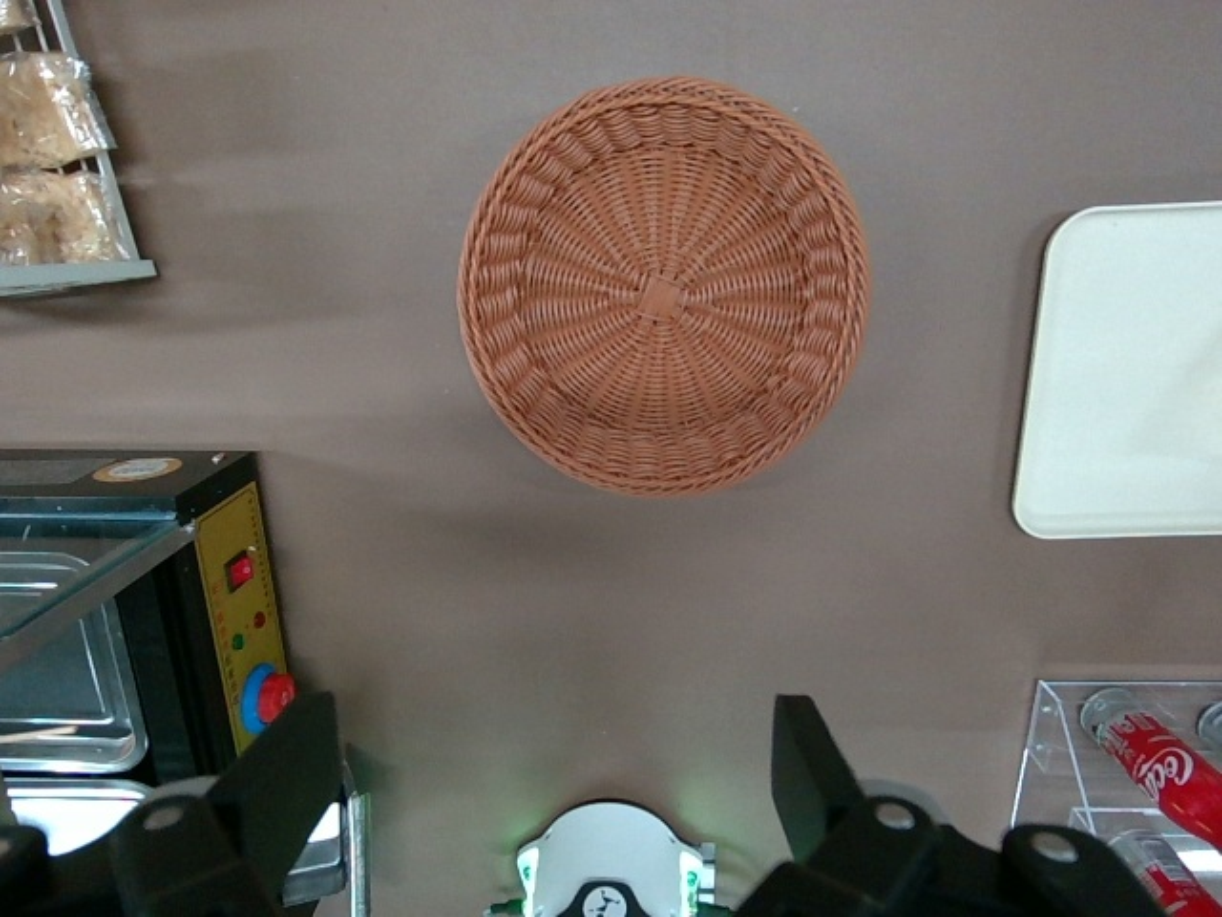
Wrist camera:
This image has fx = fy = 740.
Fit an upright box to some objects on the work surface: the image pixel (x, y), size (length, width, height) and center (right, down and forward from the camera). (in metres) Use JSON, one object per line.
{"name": "round wicker basket", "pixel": [663, 289], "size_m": [0.284, 0.282, 0.058], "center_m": [0.038, -0.118, 0.557]}

